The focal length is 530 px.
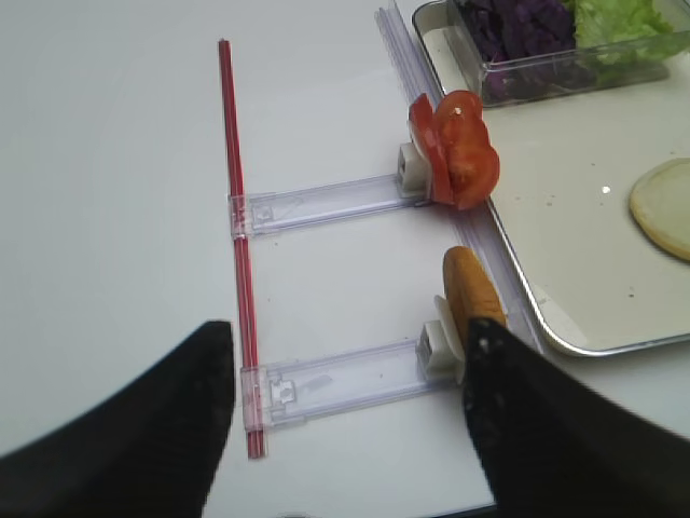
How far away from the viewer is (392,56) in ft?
1.657

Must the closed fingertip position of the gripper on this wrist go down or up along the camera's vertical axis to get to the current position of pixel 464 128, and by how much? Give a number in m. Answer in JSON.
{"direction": "up", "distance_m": 0.104}

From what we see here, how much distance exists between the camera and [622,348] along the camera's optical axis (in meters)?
0.327

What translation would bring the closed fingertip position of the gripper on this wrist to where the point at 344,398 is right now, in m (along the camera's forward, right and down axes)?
(0.210, -0.002, 0.075)

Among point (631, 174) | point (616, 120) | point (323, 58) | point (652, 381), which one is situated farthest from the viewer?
point (323, 58)

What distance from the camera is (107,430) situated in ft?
0.240

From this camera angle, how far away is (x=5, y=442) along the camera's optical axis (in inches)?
12.84

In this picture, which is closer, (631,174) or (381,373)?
(381,373)

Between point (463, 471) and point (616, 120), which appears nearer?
point (463, 471)

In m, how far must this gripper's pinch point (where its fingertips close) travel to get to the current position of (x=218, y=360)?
0.031

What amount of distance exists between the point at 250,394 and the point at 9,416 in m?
0.153

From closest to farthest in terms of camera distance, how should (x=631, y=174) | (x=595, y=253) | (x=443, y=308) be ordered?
1. (x=443, y=308)
2. (x=595, y=253)
3. (x=631, y=174)

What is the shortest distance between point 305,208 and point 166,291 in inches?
4.68

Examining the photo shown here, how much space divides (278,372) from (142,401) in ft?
0.879

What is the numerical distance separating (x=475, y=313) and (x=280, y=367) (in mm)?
144

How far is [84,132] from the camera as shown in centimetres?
46.9

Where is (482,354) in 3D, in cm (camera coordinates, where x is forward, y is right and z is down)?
(10.6, 2.7, 2.4)

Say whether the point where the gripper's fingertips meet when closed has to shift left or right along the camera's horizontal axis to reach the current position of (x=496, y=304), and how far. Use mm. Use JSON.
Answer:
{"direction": "right", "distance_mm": 71}

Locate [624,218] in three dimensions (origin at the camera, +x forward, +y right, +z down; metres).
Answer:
(0.392, 0.205, -0.012)

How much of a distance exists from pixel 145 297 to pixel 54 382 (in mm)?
76

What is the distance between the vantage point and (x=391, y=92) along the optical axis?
0.478m

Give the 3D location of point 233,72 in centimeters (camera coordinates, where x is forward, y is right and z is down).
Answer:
(50.4, -10.7, -15.3)

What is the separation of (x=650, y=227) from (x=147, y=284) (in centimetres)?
36.0

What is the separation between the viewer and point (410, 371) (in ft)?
1.108

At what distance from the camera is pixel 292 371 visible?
34.2 centimetres

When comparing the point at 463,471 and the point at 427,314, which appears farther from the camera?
the point at 427,314

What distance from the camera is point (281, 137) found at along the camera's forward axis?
45.5 cm
